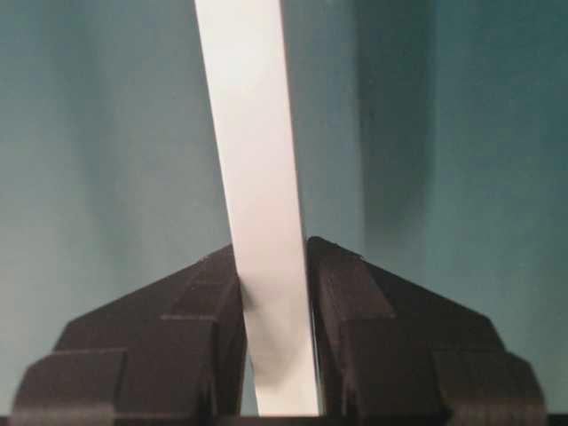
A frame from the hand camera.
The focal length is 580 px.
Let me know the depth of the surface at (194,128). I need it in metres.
Around 0.259 m.
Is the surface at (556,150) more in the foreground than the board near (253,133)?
no
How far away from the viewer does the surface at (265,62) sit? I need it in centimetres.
The camera is 10.8 cm from the surface at (265,62).
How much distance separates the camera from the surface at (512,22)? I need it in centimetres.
I'd say 23.4 cm.
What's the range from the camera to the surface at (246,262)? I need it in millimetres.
About 123 mm from the camera.
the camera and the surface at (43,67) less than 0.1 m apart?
no
